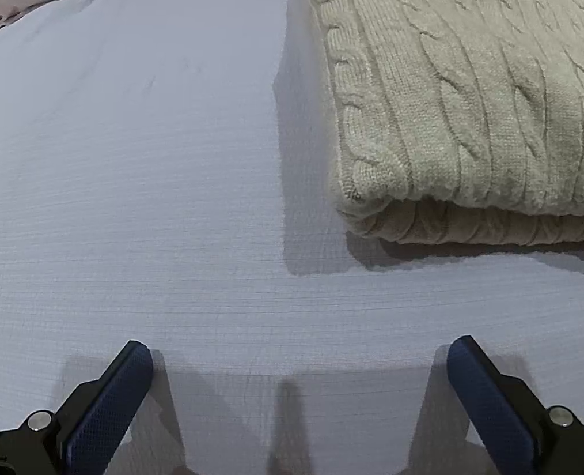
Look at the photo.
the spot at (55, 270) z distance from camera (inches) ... 5
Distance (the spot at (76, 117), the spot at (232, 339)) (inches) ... 6
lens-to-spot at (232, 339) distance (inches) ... 4
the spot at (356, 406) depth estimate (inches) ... 4
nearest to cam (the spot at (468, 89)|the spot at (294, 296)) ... spot at (468, 89)
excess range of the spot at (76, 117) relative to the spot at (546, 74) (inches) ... 3
